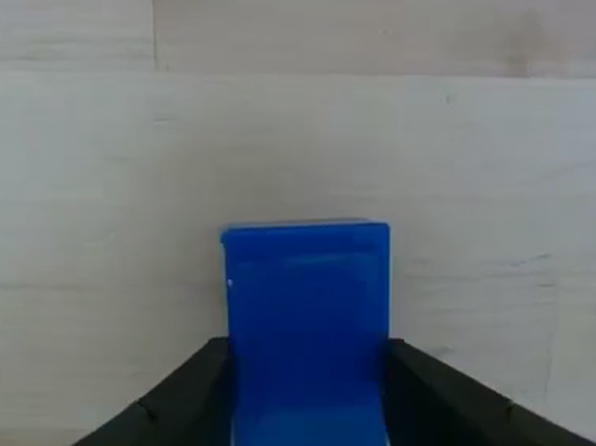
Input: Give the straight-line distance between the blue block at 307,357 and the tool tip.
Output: 0.004 m
